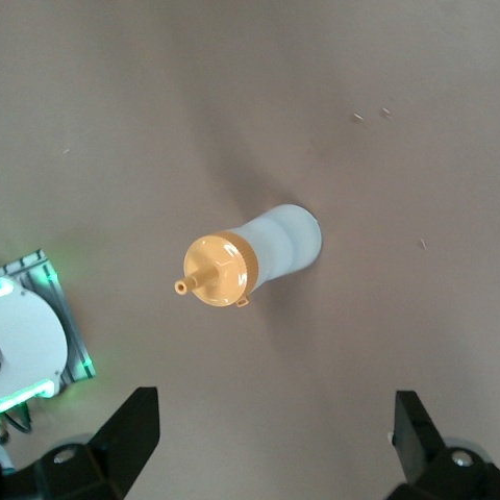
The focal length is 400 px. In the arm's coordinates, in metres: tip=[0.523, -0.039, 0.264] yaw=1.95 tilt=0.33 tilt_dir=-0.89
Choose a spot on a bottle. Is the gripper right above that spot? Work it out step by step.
Bottle: at (228, 263)
Going straight down, the gripper lands at: (375, 256)
Error right in the picture ≈ -0.080 m
Error up in the picture ≈ 0.027 m
Picture right, in the arm's axes = (cos(yaw), sin(yaw)) = (cos(1.95), sin(1.95)) = (-0.370, 0.929)
Picture up, in the arm's axes = (-sin(yaw), cos(yaw)) = (-0.929, -0.370)
Move = error right · picture right + error up · picture up = -0.080 · (-0.370, 0.929) + 0.027 · (-0.929, -0.370) = (0.005, -0.084) m
New position = tip + move = (0.523, -0.039) + (0.005, -0.084) = (0.528, -0.123) m
Distance to move = √(0.005² + (-0.084)²) = 0.084 m
Lined up (within 0.02 m)? 0.084 ≥ 0.02, so no
